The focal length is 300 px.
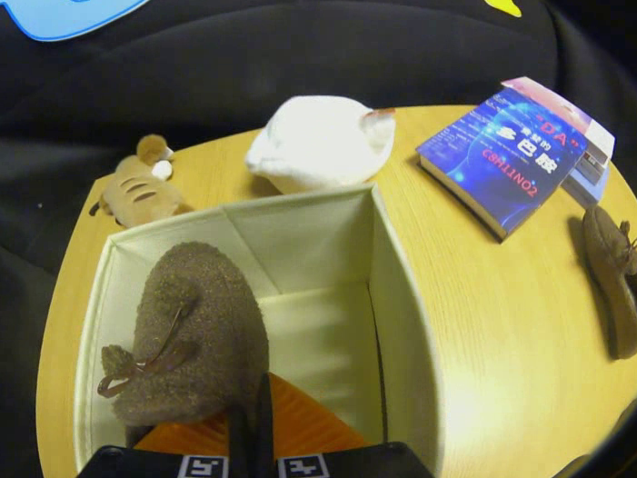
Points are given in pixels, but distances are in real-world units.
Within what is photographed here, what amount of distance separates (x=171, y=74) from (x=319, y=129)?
34.4 centimetres

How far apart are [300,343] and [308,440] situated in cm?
19.7

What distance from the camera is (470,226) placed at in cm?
34.5

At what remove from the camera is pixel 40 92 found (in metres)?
0.311

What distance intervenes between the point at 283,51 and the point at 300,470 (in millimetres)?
585

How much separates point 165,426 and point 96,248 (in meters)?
0.459

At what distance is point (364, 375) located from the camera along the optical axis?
24.4 cm

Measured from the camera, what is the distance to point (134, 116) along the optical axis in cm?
45.9

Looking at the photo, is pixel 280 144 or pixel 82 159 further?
pixel 82 159

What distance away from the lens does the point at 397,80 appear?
522mm

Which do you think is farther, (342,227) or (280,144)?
(280,144)

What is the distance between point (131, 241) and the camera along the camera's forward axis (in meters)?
0.182

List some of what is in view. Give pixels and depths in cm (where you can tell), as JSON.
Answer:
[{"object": "open storage box", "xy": [401, 318]}, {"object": "blue book", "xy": [502, 159]}, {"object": "small striped toy animal", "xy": [139, 191], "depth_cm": 35.5}, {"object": "brown fuzzy shoe", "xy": [198, 337]}, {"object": "light wooden table", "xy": [511, 345]}, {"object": "smaller white box", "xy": [599, 153]}]

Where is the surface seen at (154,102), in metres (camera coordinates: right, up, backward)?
(-0.291, 0.308, -0.446)

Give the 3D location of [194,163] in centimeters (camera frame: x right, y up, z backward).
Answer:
(-21.7, 16.1, -48.7)

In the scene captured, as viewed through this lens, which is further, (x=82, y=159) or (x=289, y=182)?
(x=82, y=159)

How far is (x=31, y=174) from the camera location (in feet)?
1.476

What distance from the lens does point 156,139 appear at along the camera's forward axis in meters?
0.417
